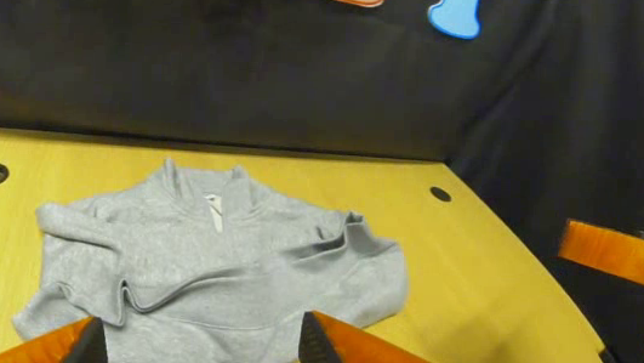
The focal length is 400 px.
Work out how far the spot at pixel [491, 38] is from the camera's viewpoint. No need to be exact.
It's roughly 71cm from the lens.
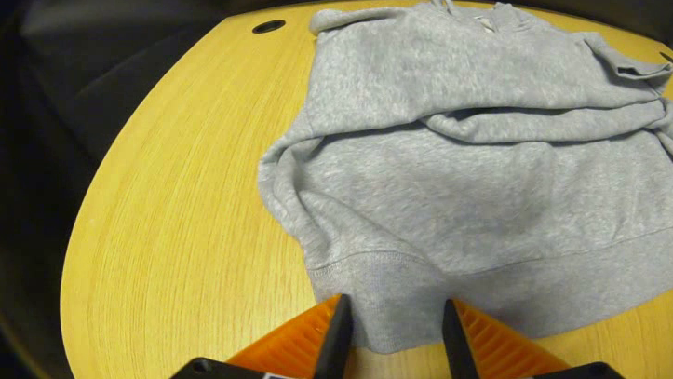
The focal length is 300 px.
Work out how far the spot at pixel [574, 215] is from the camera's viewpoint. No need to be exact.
It's roughly 13cm from the lens.
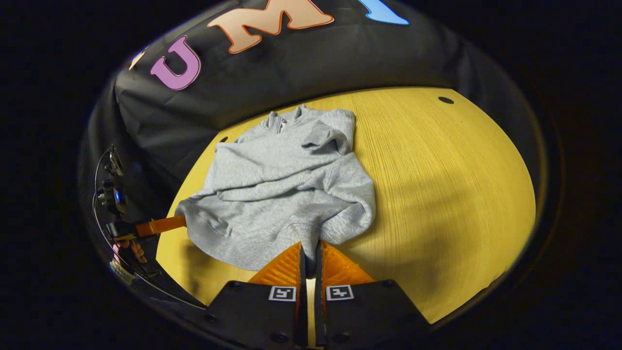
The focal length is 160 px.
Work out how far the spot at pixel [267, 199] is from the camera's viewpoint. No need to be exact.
It's roughly 25cm from the lens.
